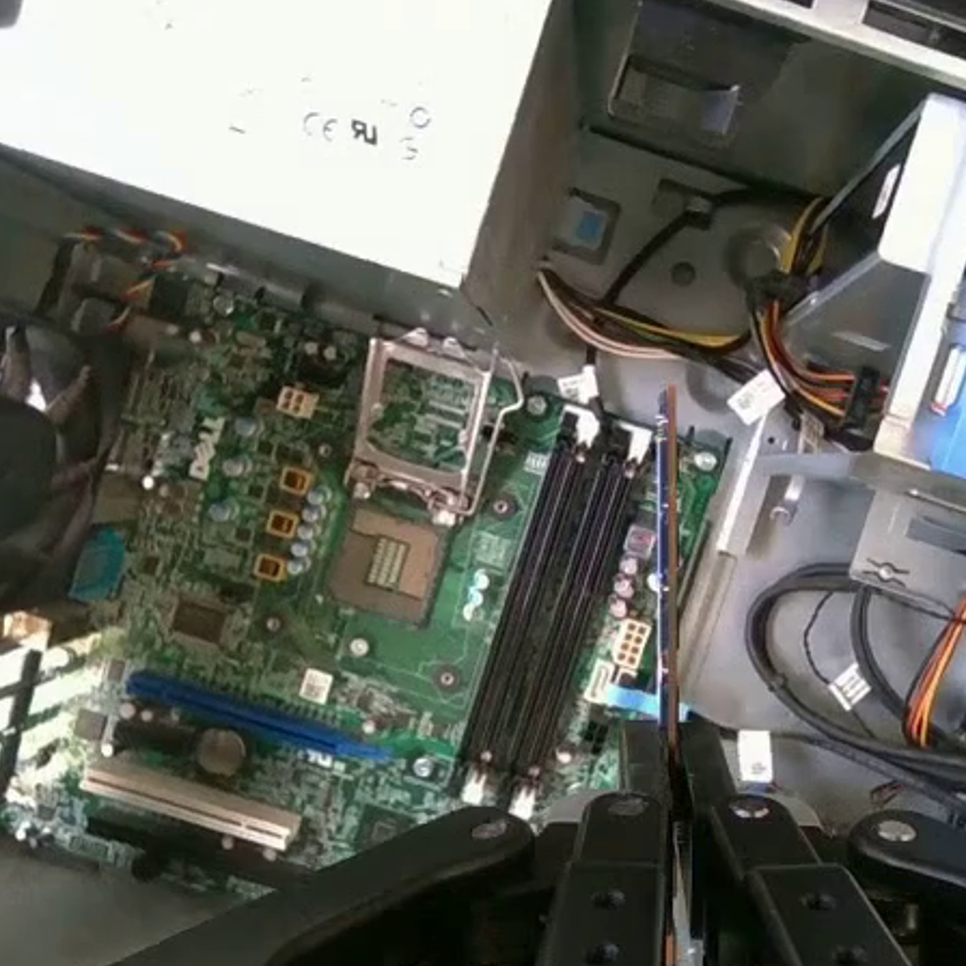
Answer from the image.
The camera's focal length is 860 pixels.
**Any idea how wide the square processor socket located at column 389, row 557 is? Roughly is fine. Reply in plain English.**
roughly 0.04 metres

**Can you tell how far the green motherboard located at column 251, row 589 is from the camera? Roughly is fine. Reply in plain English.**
It's about 0.35 metres away.

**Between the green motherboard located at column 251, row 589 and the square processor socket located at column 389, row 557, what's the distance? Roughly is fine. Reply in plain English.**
The distance is about 0.06 metres.

